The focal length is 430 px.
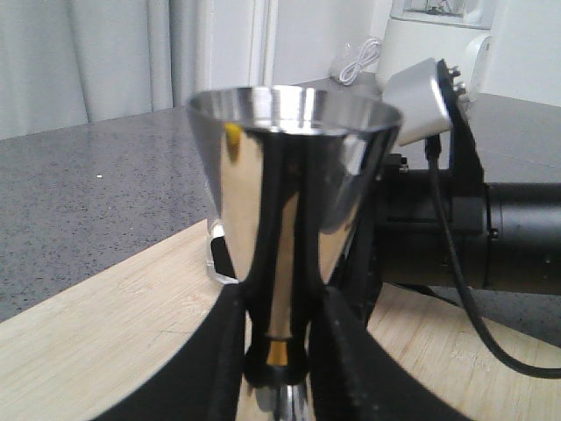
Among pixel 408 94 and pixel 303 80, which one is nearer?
pixel 408 94

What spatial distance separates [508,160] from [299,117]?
61.6cm

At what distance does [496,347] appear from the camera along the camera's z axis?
0.204 meters

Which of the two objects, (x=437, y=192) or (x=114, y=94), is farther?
(x=114, y=94)

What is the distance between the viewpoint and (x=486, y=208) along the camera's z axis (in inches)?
8.45

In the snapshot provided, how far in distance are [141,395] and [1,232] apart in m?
0.334

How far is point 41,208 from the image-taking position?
0.379 m

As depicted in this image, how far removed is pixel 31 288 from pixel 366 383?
0.277 meters

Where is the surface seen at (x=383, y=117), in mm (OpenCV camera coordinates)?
(24, -18, 102)

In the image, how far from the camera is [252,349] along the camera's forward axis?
0.343 feet

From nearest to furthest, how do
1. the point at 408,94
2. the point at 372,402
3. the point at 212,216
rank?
the point at 372,402
the point at 408,94
the point at 212,216

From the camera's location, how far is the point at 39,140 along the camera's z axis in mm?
523

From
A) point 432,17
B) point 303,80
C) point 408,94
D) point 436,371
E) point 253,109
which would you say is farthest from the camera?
point 303,80

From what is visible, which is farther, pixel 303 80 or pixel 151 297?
pixel 303 80

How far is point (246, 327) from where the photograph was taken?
0.100 m

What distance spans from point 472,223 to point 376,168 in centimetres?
14.8

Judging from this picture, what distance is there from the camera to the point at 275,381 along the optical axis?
105 millimetres

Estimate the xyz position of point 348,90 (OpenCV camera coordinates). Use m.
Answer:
(0.158, -0.239, 1.014)

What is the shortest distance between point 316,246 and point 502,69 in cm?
121.1

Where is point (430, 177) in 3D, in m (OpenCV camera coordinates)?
(0.073, -0.007, 0.211)

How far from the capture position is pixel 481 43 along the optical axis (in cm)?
84.5

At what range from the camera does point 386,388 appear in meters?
0.070

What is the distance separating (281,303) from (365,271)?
0.352ft
